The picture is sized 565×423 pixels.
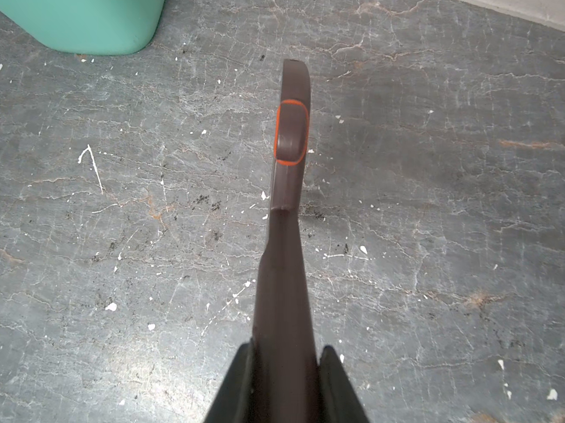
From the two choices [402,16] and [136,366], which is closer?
[136,366]

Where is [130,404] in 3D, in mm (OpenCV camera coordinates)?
(-156, 186, 312)

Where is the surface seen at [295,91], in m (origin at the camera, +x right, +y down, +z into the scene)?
(0.007, -0.063, 0.158)

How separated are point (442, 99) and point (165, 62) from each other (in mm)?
365

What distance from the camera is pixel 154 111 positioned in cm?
37.7

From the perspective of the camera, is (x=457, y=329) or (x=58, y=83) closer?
(x=457, y=329)

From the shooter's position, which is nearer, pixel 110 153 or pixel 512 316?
pixel 512 316

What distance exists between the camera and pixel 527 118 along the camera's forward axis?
0.328m

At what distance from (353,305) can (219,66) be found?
326 millimetres

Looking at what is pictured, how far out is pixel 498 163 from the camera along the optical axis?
0.321 metres

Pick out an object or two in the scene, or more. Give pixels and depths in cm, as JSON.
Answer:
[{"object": "brown brush", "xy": [289, 135], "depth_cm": 15.5}]

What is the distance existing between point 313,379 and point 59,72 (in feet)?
1.682

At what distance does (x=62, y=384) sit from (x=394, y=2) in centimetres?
58.5

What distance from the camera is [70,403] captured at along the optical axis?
0.319 meters

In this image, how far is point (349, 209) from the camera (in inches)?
12.91

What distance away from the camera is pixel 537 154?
12.57 inches

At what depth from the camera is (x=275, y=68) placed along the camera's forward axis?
372 mm

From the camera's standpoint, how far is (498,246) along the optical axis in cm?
30.5
